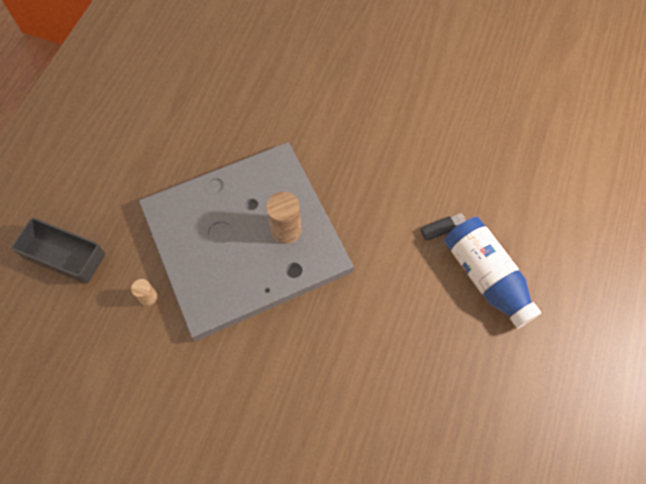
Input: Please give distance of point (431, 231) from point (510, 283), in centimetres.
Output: 11 cm
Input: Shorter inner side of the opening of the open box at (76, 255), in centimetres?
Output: 4 cm
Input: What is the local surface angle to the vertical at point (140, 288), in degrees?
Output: 89 degrees
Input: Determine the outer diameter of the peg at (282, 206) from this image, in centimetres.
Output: 3 cm
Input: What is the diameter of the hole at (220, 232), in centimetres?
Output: 3 cm
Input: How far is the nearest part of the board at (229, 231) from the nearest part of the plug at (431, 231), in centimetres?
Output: 9 cm
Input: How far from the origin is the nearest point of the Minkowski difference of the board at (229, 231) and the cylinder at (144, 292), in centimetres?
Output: 2 cm
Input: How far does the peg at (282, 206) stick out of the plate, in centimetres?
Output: 6 cm
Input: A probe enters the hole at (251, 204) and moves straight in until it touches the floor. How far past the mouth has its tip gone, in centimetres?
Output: 1 cm
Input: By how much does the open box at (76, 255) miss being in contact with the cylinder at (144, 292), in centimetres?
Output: 6 cm
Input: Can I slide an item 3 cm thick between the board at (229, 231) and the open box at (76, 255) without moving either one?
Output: Yes
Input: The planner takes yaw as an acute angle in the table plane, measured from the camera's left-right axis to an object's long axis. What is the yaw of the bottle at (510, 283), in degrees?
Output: 60 degrees
